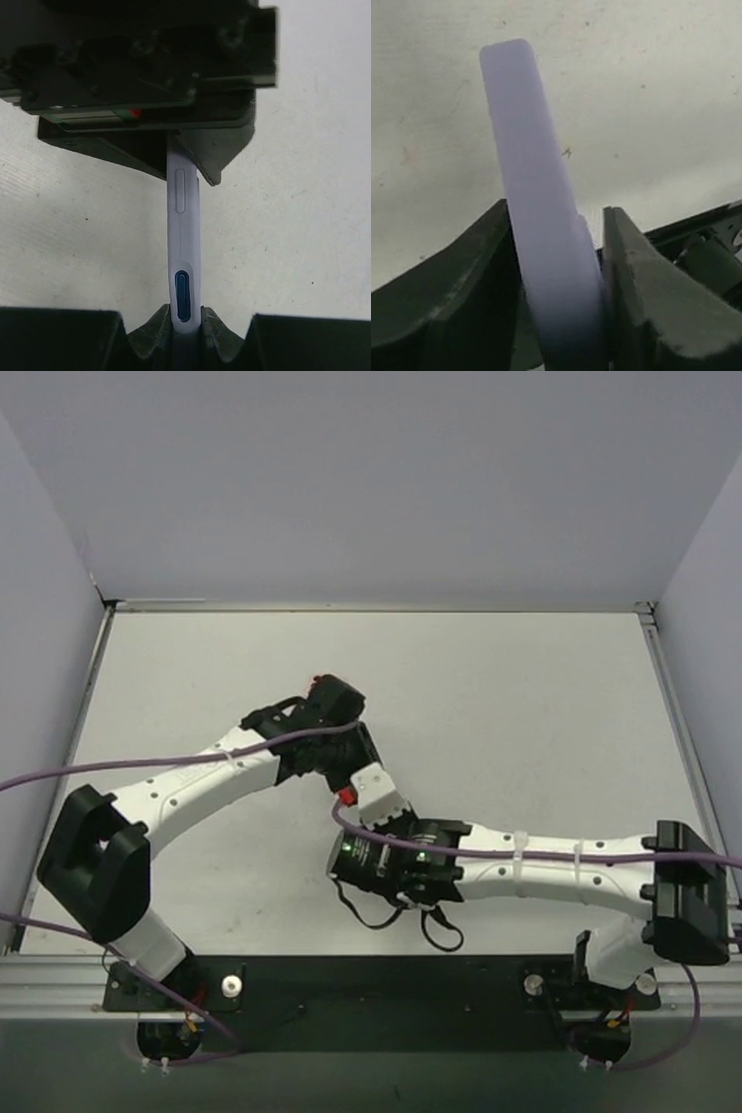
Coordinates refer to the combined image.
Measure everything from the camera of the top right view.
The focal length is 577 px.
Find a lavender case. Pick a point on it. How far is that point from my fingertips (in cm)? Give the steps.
Where the fingertips would meet: pixel (560, 212), depth ≈ 14.9 cm
Lavender case: pixel (528, 155), depth ≈ 11.4 cm
Ahead = object depth − fingertip depth = 11.4 − 14.9 = -3.5 cm
Right of the fingertips ≈ -0.5 cm
Down from the fingertips ≈ -1.5 cm
Straight-line distance = √(ahead² + right² + down²) = √((-3.5)² + (-0.5)² + (-1.5)²) = 3.8 cm
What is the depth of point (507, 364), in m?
0.123
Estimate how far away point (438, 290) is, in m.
0.087
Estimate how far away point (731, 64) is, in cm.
38.9
